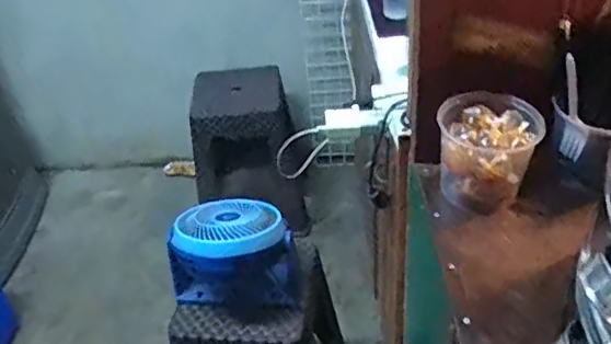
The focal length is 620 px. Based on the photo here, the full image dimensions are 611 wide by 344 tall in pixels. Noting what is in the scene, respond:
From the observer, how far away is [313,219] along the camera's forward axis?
210.7 centimetres

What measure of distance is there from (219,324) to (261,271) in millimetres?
158

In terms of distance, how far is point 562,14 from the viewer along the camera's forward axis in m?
0.707

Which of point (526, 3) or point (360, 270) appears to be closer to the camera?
point (526, 3)

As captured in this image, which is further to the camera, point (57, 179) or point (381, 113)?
point (57, 179)

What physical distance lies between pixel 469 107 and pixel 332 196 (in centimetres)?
141.2

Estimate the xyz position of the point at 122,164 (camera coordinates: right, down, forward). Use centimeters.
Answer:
(-75.3, -2.9, 256.1)

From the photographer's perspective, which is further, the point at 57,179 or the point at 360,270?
the point at 57,179

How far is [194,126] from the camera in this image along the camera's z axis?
1.914 m

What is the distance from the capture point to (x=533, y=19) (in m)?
0.711

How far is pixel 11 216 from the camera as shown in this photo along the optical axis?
2150 mm

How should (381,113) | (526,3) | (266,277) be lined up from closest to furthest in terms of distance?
(526,3), (381,113), (266,277)

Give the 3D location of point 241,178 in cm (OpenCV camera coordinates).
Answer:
(-21.3, 2.0, 207.1)

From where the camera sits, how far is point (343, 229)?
211.9 cm

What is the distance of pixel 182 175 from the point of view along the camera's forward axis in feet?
7.952

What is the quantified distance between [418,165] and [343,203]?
131.5cm

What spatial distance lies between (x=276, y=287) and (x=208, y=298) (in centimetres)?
14.4

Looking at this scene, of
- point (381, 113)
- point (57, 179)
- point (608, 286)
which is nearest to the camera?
point (608, 286)

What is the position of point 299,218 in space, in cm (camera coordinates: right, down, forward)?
(-2.0, 15.7, 210.5)

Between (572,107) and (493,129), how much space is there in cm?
8.7

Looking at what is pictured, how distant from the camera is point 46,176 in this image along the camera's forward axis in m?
2.481

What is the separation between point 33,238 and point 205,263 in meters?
1.336

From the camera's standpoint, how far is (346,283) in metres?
2.069
